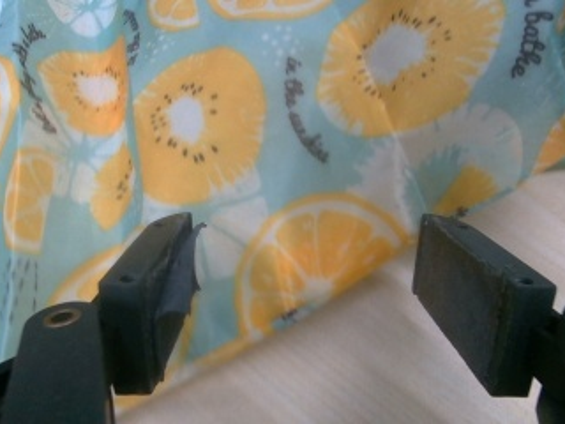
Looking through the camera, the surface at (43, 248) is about 11.9 centimetres away.
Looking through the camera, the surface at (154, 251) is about 7.8 centimetres away.
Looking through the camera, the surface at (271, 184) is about 11.3 centimetres away.
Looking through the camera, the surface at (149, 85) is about 13.0 centimetres away.
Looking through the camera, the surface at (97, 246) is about 12.5 centimetres away.
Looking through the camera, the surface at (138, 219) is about 12.3 centimetres away.
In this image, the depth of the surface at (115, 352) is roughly 6.9 centimetres.
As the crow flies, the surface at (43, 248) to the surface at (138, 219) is 3.1 centimetres.
